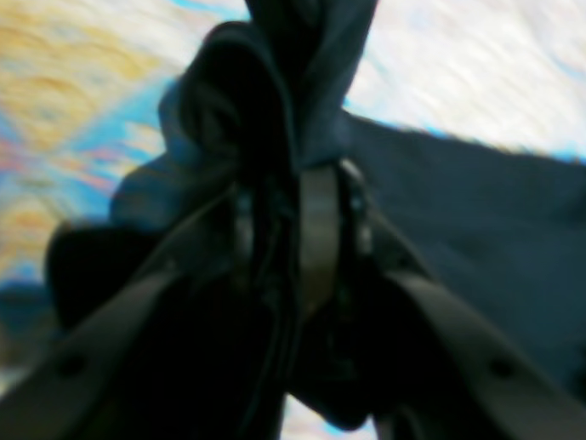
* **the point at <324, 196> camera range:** 4 inches
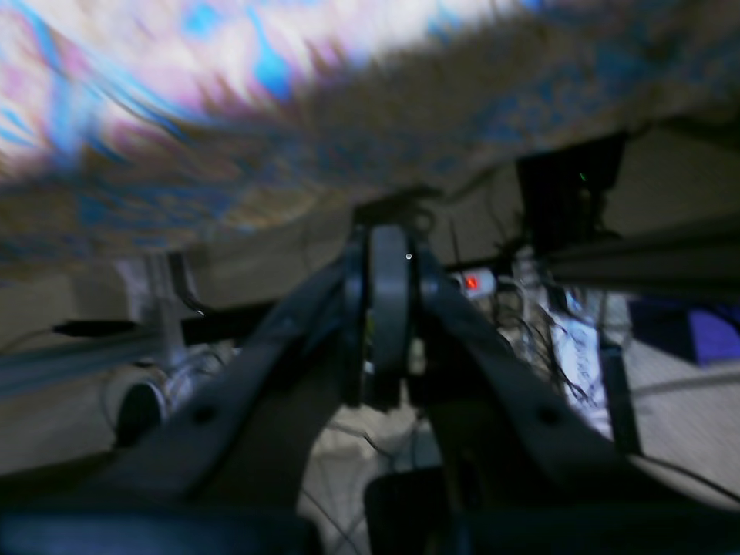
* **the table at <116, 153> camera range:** 7 inches
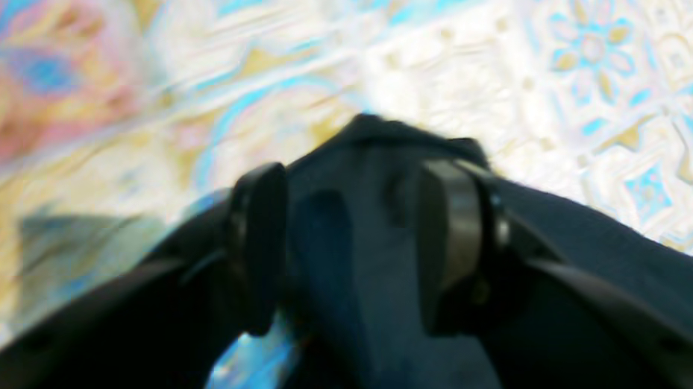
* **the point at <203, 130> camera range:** 7 inches
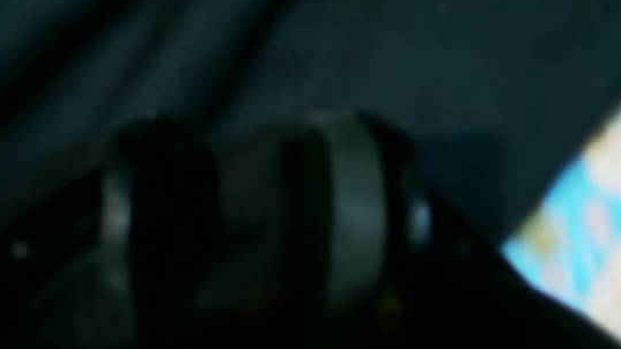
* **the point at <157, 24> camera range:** 4 inches
